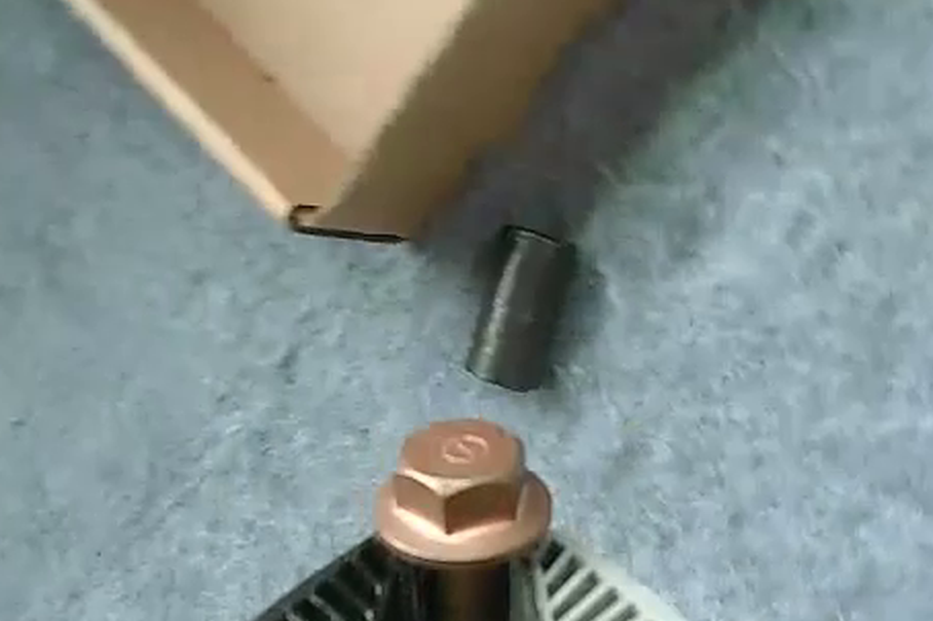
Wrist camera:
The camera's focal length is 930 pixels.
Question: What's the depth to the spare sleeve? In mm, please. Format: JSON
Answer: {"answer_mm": 202}

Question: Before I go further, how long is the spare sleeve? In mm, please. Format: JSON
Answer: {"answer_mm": 35}

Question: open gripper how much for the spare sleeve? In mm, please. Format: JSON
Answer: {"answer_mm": 18}

